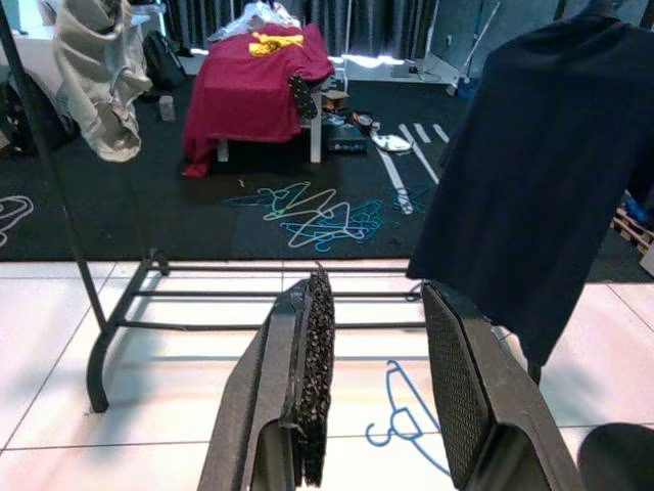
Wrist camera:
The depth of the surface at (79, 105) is 58 cm.
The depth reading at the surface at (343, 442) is 84 cm.
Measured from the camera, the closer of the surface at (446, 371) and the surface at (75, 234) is the surface at (446, 371).
